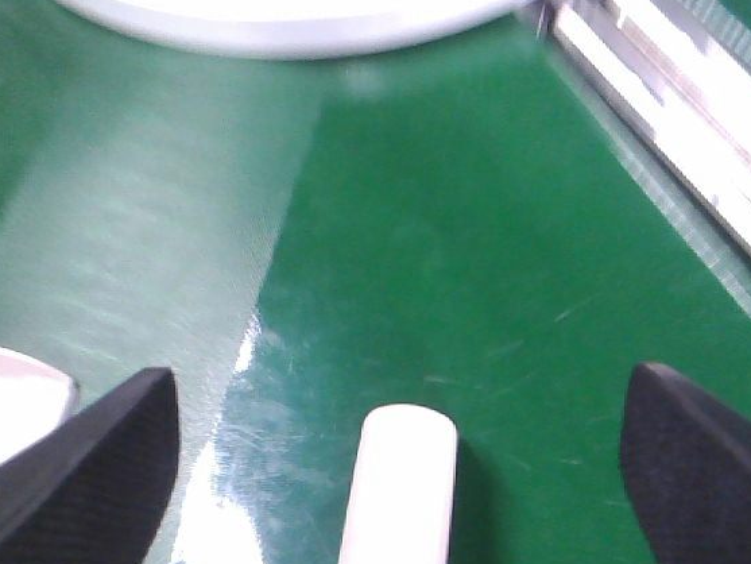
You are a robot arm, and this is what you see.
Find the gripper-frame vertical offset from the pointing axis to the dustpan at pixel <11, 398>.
Down: 11.8cm.
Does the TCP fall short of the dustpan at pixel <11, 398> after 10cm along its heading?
Yes.
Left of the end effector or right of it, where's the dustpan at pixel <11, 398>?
Left.
